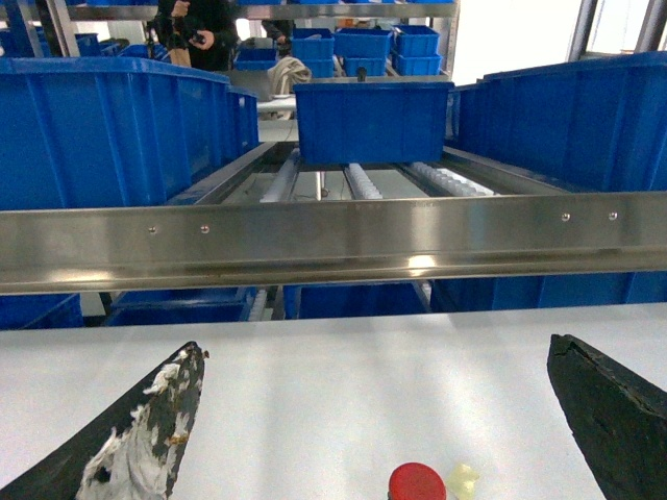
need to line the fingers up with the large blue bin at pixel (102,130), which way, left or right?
left

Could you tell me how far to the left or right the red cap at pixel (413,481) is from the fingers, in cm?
right: 3.9 cm

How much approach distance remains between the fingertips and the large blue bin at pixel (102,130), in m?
0.366 m

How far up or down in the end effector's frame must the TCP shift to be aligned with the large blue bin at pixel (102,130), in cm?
down: 3.5 cm

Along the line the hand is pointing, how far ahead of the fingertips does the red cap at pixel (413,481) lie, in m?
0.093 m

